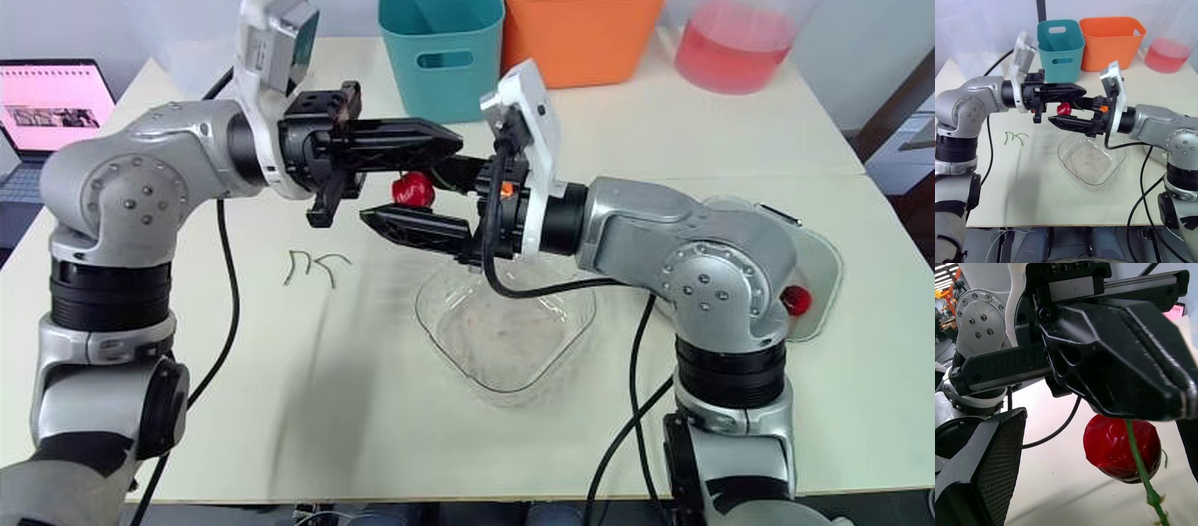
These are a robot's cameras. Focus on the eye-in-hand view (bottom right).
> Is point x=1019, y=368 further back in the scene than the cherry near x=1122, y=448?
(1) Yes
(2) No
(1)
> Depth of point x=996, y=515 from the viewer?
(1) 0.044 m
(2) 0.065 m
(2)
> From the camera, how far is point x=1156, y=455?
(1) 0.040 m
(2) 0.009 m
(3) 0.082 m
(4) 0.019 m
(3)
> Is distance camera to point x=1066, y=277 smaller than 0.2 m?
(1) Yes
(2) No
(1)
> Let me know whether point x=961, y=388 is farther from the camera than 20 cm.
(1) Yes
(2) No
(2)
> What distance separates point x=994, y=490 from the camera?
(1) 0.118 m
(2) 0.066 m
(2)
